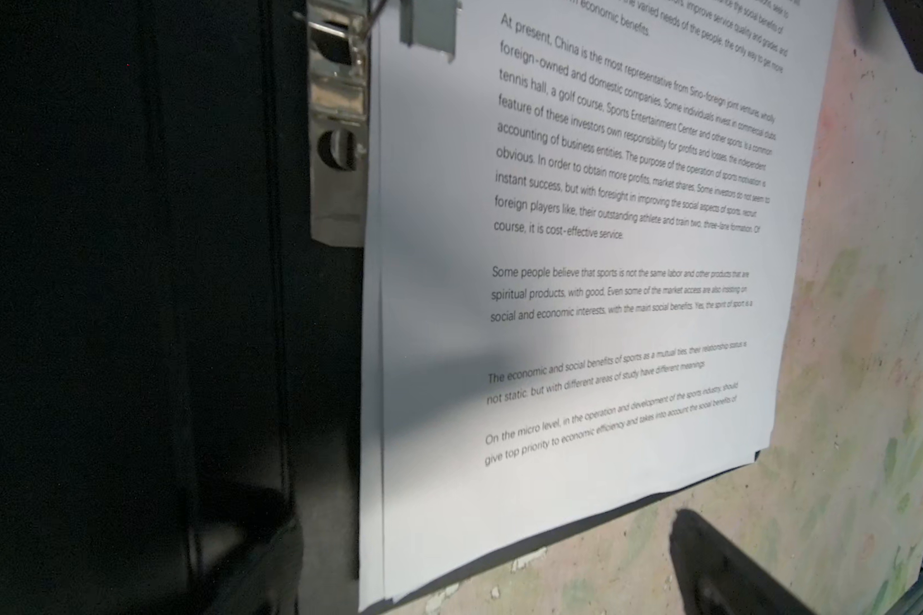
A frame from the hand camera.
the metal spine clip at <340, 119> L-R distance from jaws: left by 3.2 cm
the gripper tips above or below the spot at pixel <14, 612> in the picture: above
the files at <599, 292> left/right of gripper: right
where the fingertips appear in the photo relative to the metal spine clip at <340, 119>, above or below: below
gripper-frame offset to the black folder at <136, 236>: left by 6.7 cm, up by 6.7 cm, forward by 1.1 cm
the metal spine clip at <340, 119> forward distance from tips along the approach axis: 3.5 cm
